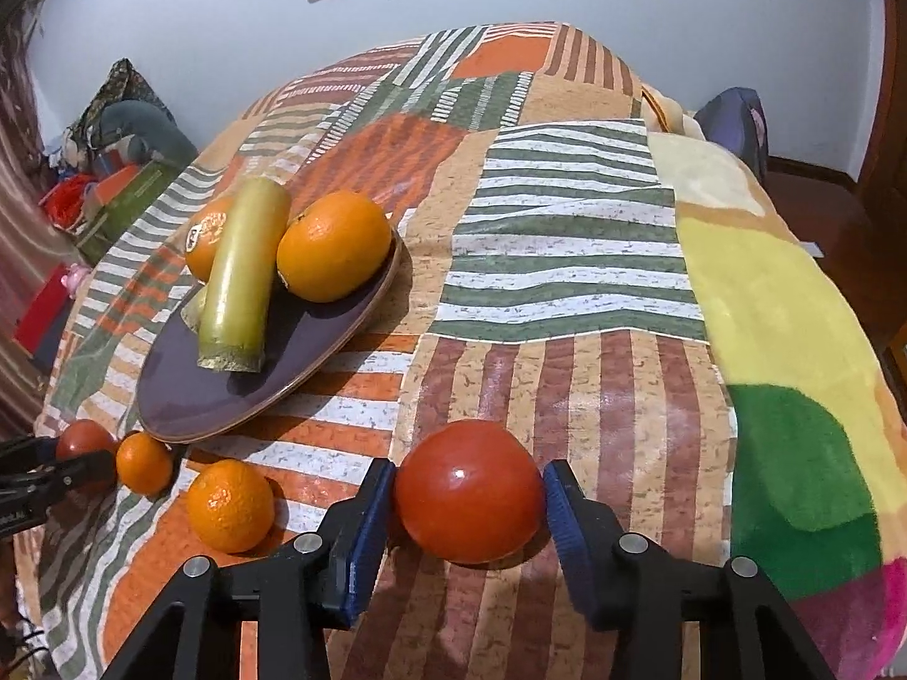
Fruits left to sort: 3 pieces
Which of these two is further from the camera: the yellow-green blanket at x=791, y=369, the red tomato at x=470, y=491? Probably the yellow-green blanket.
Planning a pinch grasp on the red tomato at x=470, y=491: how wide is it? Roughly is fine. 0.04 meters wide.
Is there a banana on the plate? No, there is no banana on the plate.
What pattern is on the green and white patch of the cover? Stripes
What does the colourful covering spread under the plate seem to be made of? It seems to be made of fabric.
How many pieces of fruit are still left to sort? There are 3 pieces of fruit left to sort.
